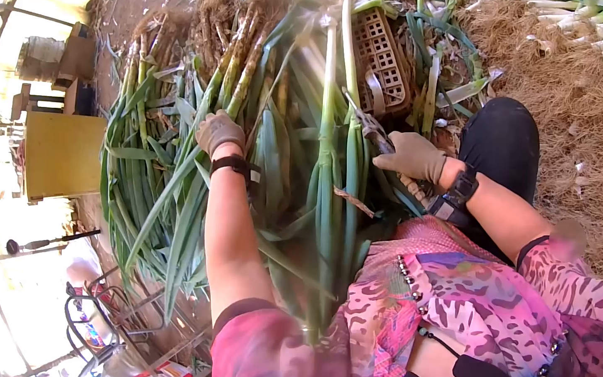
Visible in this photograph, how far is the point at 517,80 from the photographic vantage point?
0.54 metres

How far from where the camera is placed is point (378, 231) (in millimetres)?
605

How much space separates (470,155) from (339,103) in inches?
12.48

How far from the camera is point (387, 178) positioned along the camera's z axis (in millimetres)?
576

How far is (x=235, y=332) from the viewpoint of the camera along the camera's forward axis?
222 millimetres

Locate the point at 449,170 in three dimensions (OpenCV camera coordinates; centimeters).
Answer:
(22.1, -2.4, 33.9)

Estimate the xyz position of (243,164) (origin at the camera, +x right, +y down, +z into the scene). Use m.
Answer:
(-0.099, -0.039, 0.427)

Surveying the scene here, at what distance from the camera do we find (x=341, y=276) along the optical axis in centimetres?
44.3

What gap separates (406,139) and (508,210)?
8.12 inches

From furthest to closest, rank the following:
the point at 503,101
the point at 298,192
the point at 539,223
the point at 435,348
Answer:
the point at 298,192 > the point at 503,101 > the point at 539,223 > the point at 435,348

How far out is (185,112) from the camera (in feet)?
2.11

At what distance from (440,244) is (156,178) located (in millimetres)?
763

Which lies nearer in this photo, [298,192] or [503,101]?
[503,101]

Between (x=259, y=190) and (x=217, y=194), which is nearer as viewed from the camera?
(x=217, y=194)

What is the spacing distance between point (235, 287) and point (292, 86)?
50.1cm

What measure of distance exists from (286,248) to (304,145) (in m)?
0.25

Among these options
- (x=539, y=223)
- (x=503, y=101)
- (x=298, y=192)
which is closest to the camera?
(x=539, y=223)

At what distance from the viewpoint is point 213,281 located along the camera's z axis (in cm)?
30.2

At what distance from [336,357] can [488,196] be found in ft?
0.98

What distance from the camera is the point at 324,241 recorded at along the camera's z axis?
47.1cm

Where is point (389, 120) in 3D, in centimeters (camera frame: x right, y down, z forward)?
(28.0, -21.2, 76.1)

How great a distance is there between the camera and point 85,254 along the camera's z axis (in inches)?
79.51

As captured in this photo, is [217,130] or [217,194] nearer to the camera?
[217,194]
